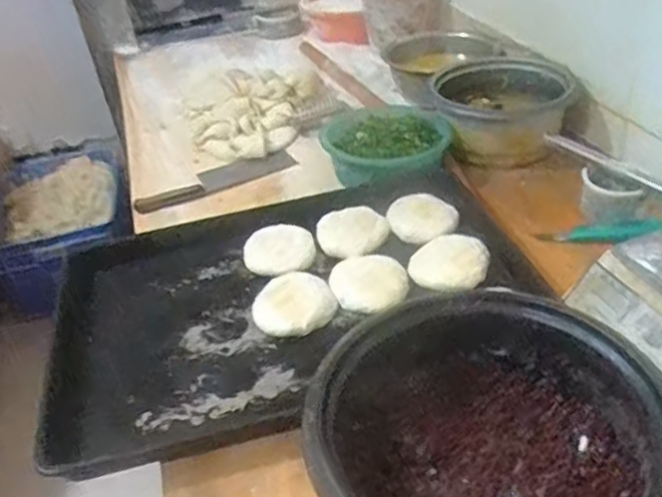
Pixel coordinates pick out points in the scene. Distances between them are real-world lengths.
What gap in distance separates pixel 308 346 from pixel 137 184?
1.908 ft

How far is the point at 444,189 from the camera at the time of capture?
1.119m

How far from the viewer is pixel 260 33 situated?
2.110 meters

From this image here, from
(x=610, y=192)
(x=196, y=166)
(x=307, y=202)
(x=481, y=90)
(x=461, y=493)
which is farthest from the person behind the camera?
(x=196, y=166)

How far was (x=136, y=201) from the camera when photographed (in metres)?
1.203

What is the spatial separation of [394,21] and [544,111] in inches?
22.17

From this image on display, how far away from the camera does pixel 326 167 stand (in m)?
1.158

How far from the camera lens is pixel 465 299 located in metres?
0.642

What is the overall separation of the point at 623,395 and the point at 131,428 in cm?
50.9

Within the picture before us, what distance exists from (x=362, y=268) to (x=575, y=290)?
281mm

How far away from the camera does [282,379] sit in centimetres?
75.7

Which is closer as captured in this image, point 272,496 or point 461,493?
point 461,493

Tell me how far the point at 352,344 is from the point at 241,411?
0.197 m

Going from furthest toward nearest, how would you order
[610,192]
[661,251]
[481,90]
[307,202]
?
[481,90] → [307,202] → [610,192] → [661,251]

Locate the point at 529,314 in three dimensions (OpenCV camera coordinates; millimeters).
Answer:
(192, 64, 627)

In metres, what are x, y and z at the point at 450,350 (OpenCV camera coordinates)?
(0.119, 0.102, 0.652)

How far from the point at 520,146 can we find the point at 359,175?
0.282 metres

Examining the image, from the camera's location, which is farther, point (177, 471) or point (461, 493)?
point (177, 471)

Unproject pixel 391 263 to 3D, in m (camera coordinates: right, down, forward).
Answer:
(0.081, 0.021, 0.870)

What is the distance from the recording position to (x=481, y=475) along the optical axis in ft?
1.912

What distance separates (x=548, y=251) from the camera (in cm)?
90.8

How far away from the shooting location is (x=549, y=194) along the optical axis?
1.151 meters
